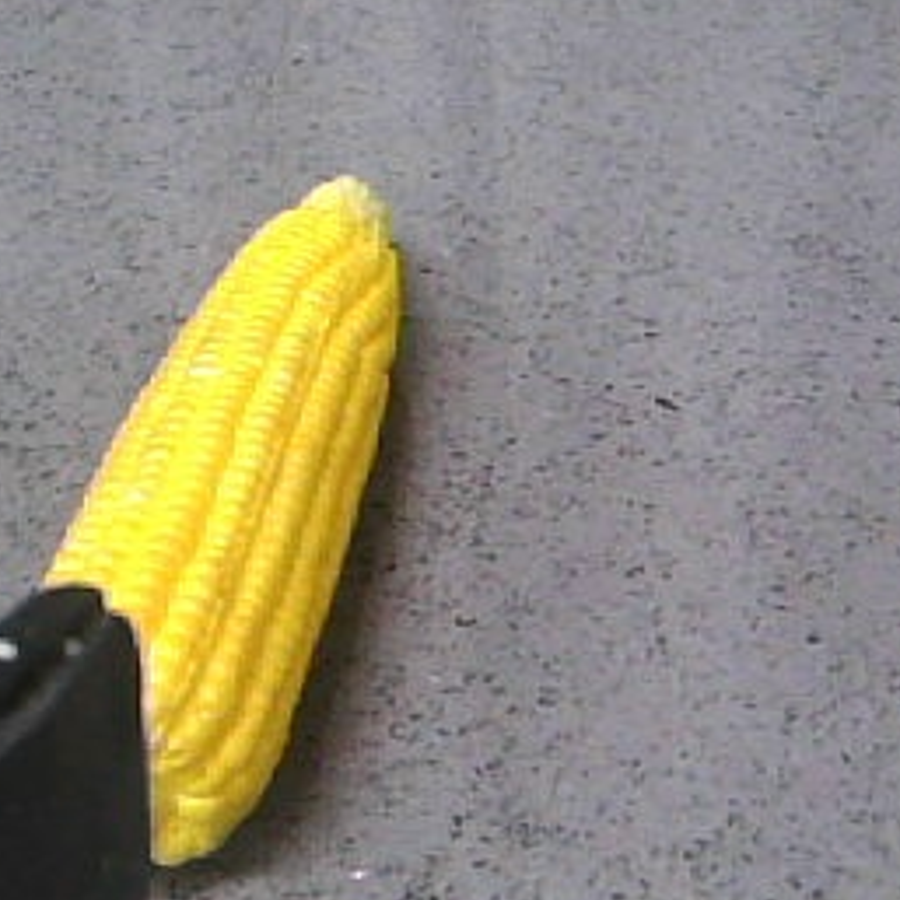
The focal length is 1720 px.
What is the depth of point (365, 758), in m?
0.32
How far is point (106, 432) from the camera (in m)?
0.39
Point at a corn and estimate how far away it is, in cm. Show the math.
Pixel: (208, 534)
Opposite edges: (98, 471), (345, 549)
Size in the image = √((345 − 98)² + (549 − 471)²) = 259 px
Real size ≈ 4.8 cm
Depth = focal length × real size / size in the image = 1720 × 4.8 / 259 = 31.9 cm
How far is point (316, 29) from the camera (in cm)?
54.5
